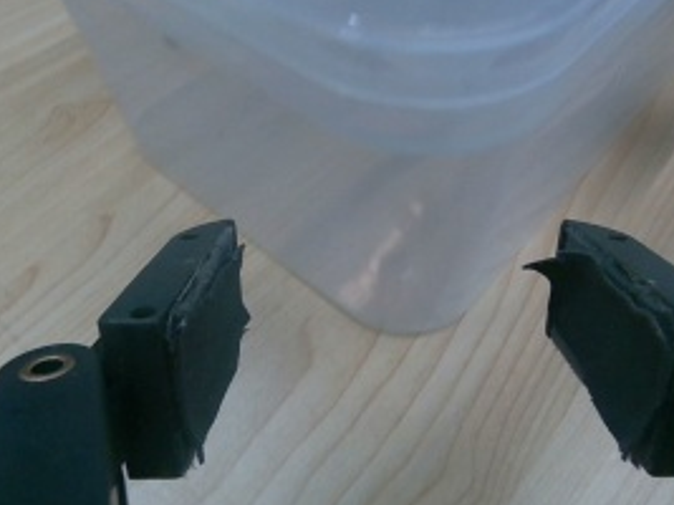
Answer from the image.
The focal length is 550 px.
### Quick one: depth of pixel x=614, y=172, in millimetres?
Approx. 225 mm

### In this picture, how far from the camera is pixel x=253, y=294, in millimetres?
Approx. 199 mm

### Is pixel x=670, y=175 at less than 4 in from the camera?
No

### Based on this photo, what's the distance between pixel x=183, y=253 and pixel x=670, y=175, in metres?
Approx. 0.212 m

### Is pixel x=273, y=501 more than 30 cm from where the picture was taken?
No

